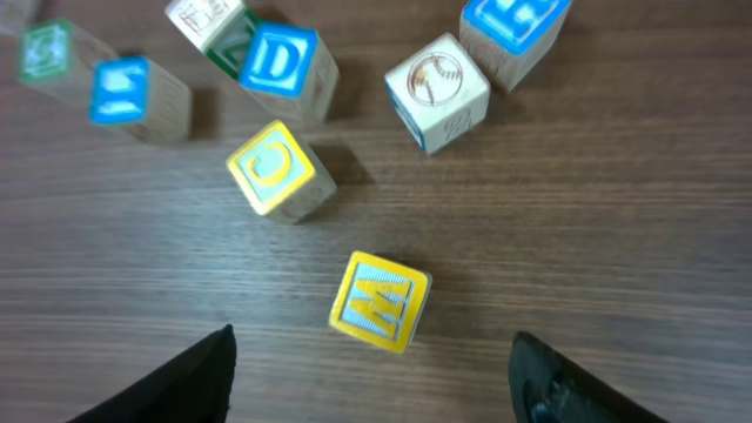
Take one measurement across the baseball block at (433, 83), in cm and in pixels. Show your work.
True size ≈ 3.7 cm
Edge pixels: (414, 55), (465, 130)
Apparent size = √((465 - 414)² + (130 - 55)²) = 91 px
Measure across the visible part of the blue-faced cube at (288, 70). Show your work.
True size ≈ 4.1 cm
Edge pixels: (247, 59), (336, 84)
Apparent size = √((336 - 247)² + (84 - 59)²) = 92 px
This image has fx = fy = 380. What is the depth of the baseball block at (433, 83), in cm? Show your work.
Depth = focal length · true size / apparent size = 380 · 3.7 / 91 = 15.5 cm
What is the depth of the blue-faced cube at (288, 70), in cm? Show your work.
Depth = focal length · true size / apparent size = 380 · 4.1 / 92 = 16.9 cm
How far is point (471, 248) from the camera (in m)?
0.162
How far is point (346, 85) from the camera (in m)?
0.185
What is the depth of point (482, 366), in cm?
15.4
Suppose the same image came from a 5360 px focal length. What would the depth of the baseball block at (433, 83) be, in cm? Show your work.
Depth = focal length · true size / apparent size = 5360 · 3.7 / 91 = 217.9 cm
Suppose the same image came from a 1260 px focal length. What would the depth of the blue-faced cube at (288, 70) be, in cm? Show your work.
Depth = focal length · true size / apparent size = 1260 · 4.1 / 92 = 56.2 cm
